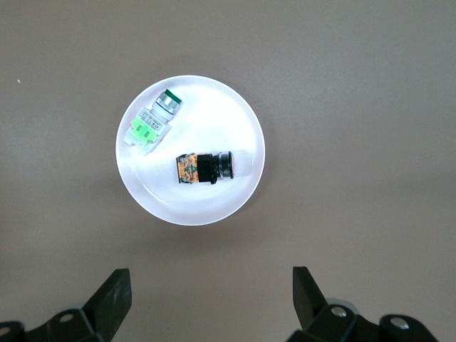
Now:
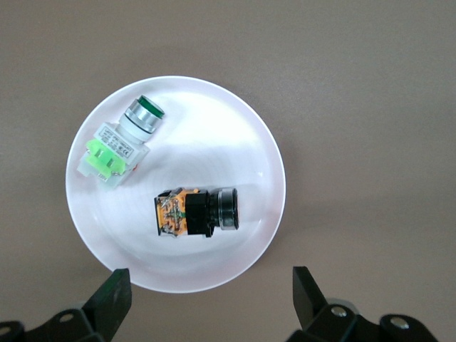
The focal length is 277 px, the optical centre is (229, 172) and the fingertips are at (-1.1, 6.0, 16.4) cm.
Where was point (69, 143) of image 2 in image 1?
[117, 123]
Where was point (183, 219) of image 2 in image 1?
[195, 171]
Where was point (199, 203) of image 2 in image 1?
[206, 160]
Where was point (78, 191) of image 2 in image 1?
[123, 155]
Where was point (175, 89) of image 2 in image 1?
[189, 84]
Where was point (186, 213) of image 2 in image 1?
[197, 167]
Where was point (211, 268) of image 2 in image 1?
[215, 209]
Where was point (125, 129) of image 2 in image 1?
[156, 111]
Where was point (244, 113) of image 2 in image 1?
[237, 101]
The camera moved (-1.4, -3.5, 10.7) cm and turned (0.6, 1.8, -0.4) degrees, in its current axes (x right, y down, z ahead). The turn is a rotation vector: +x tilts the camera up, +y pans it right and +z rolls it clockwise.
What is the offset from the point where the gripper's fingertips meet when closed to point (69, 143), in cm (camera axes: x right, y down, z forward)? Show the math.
Same point in image 1: (117, 123)
Lens distortion: small
Without the rotation = (117, 123) rotated by (-0.6, -1.8, 0.4) degrees = (107, 125)
Shift in x = 107 - 69 = 38 px
Pixels from centre = 107 - 229 = -122 px
Depth = (focal length * move right - pixels from centre * move ahead) / shift = (277 * (-1.4) - (-122) * 10.7) / 38 = (-387.8 - (-1305.4)) / 38 = 917.6 / 38 = 24.1 cm
Right of the camera ~ -14.1 cm
Down from the camera ~ -2.5 cm
Offset = (right, down, depth) - fingertips = (-14.1, -2.5, 24.1) - (-1.1, 6.0, 16.4) = (-13.0, -8.5, 7.7) cm
Between the fingers? no
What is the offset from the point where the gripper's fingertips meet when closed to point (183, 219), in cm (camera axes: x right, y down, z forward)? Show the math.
Same point in image 1: (195, 171)
Lens distortion: small
Without the rotation = (195, 171) rotated by (-0.6, -1.8, 0.4) degrees = (186, 174)
Shift in y = 174 - 219 = -45 px
Pixels from centre = 174 - 172 = 2 px
Depth = (focal length * move down - pixels from centre * move ahead) / shift = (277 * (-3.5) - 2 * 10.7) / (-45) = (-969.5 - 21.4) / (-45) = -990.9 / (-45) = 22.0 cm
Right of the camera = (x - centre x) * depth / focal length = (183 - 229) * 22.0 / 277 = -3.7 cm
Down from the camera = (y - centre y) * depth / focal length = (219 - 172) * 22.0 / 277 = 3.7 cm
Offset = (right, down, depth) - fingertips = (-3.7, 3.7, 22.0) - (-1.1, 6.0, 16.4) = (-2.6, -2.3, 5.6) cm
Between the fingers? no
